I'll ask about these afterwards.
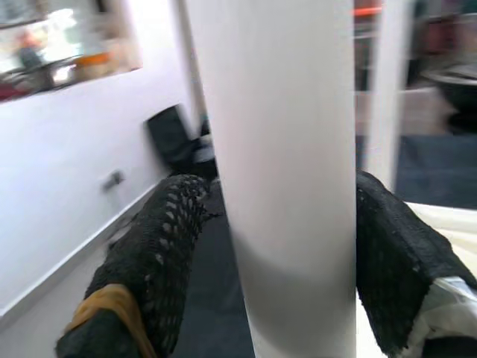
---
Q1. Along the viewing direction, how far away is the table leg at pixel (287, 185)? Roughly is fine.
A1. 0.06 meters.

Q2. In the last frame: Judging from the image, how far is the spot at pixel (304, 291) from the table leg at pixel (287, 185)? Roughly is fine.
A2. 0.03 meters.

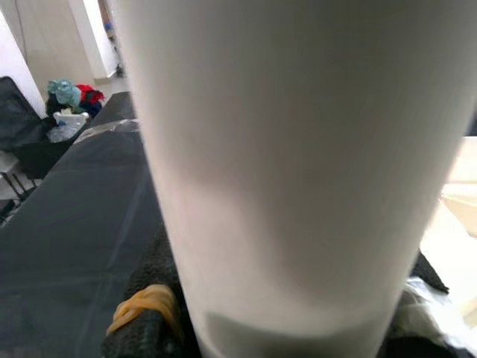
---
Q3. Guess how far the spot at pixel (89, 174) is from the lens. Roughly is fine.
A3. 0.42 meters.

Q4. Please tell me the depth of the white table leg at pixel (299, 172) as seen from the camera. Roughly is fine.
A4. 0.06 meters.

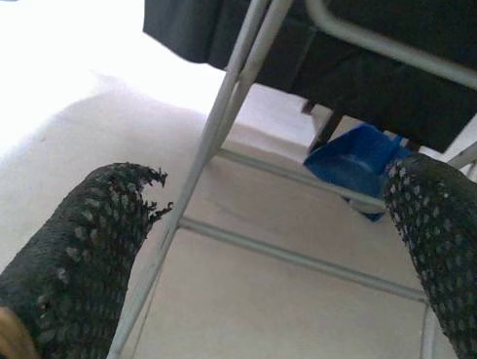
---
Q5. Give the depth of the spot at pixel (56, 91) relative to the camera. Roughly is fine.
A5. 1.03 meters.

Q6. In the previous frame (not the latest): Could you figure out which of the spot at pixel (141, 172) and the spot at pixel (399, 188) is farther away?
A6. The spot at pixel (141, 172).

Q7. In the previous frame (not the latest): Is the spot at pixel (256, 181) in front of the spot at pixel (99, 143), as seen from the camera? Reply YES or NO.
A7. YES.

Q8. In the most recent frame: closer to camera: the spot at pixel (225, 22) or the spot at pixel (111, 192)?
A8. The spot at pixel (111, 192).

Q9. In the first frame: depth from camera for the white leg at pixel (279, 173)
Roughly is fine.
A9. 0.06 meters.

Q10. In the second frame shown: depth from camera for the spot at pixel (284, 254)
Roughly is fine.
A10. 0.06 meters.

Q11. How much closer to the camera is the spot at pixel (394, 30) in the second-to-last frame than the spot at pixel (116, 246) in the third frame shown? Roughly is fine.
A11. 0.03 meters.

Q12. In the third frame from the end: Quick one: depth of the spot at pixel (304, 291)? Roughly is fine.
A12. 0.07 meters.

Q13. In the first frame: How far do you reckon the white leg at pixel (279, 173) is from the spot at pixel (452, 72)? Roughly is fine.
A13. 1.01 meters.

